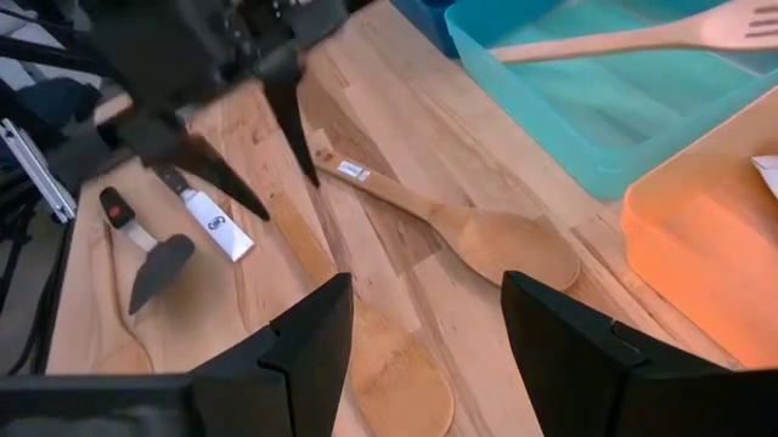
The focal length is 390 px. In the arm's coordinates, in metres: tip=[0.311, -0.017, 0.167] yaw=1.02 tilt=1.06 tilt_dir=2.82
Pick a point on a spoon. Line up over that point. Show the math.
Spoon: pixel (486, 238)
Where the gripper would land: (519, 413)
Gap right in the picture ≈ -0.002 m
Gap up in the picture ≈ 0.123 m
Picture right, in the arm's axes = (cos(yaw), sin(yaw)) = (cos(1.02), sin(1.02)) = (0.523, 0.852)
Picture up, in the arm's axes = (-sin(yaw), cos(yaw)) = (-0.852, 0.523)
Move = gap right × picture right + gap up × picture up = -0.002 × (0.523, 0.852) + 0.123 × (-0.852, 0.523) = (-0.106, 0.063) m
Target = tip + move = (0.311, -0.017) + (-0.106, 0.063) = (0.205, 0.046) m
Distance to move = √((-0.106)² + 0.063²) = 0.123 m
Lined up to begin with (within 0.02 m)? 0.123 ≥ 0.02, so no
